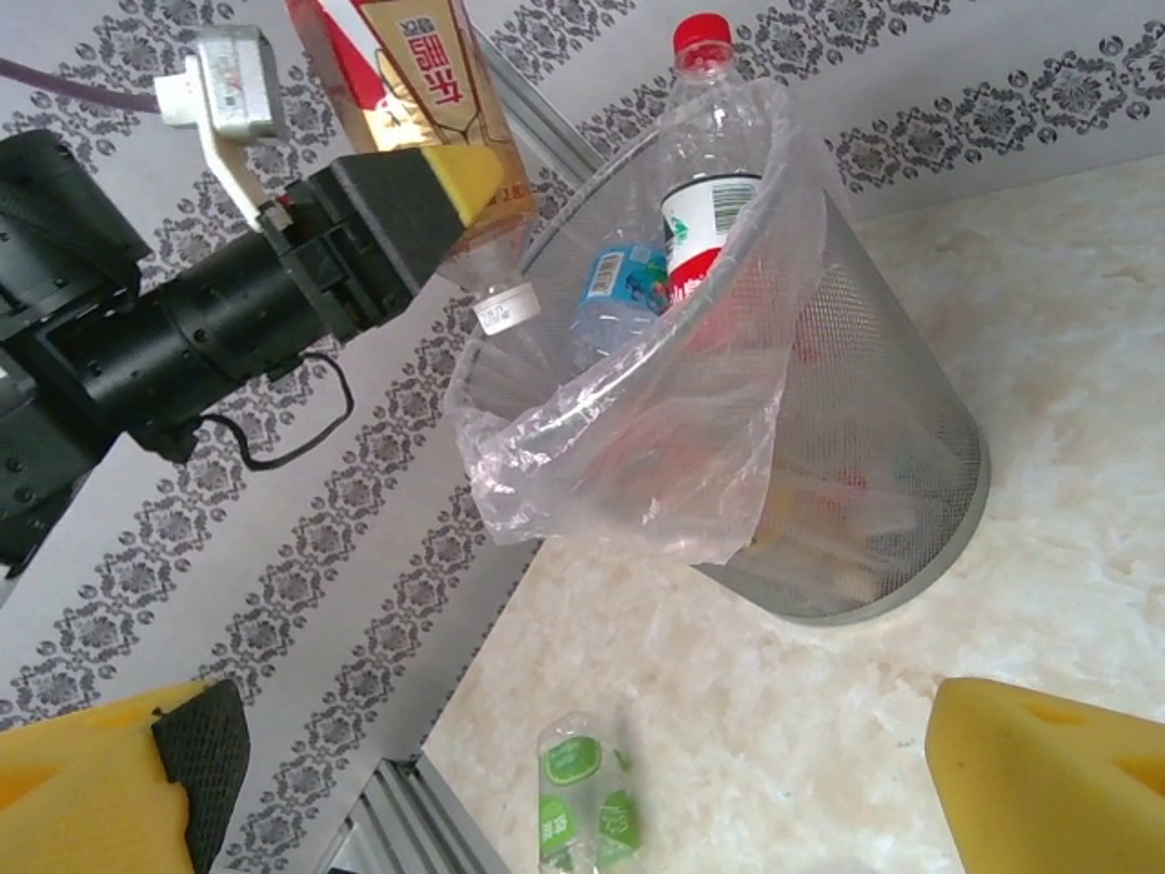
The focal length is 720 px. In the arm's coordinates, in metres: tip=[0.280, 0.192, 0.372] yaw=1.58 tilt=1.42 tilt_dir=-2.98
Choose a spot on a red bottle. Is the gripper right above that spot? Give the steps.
Red bottle: at (403, 64)
Going straight down, the gripper lands: below the picture
Offset right in the picture ≈ -0.034 m
Offset up in the picture ≈ 0.279 m
Picture right, in the arm's axes = (cos(yaw), sin(yaw)) = (cos(1.58), sin(1.58)) = (-0.009, 1.000)
Picture up, in the arm's axes = (-sin(yaw), cos(yaw)) = (-1.000, -0.009)
Move = offset right · picture right + offset up · picture up = -0.034 · (-0.009, 1.000) + 0.279 · (-1.000, -0.009) = (-0.279, -0.037) m
New position = tip + move = (0.280, 0.192) + (-0.279, -0.037) = (0.001, 0.155) m
Distance to move = √((-0.279)² + (-0.037)²) = 0.281 m
Lined up (within 0.02 m)? 0.281 ≥ 0.02, so no
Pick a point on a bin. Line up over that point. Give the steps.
Bin: at (892, 421)
Going straight down, the gripper lands: below the picture
Offset right in the picture ≈ 0.019 m
Offset up in the picture ≈ 0.271 m
Picture right, in the arm's axes = (cos(yaw), sin(yaw)) = (cos(1.58), sin(1.58)) = (-0.009, 1.000)
Picture up, in the arm's axes = (-sin(yaw), cos(yaw)) = (-1.000, -0.009)
Move = offset right · picture right + offset up · picture up = 0.019 · (-0.009, 1.000) + 0.271 · (-1.000, -0.009) = (-0.271, 0.017) m
New position = tip + move = (0.280, 0.192) + (-0.271, 0.017) = (0.009, 0.209) m
Distance to move = √((-0.271)² + 0.017²) = 0.272 m
Lined up before moving (within 0.02 m)? 0.272 ≥ 0.02, so no
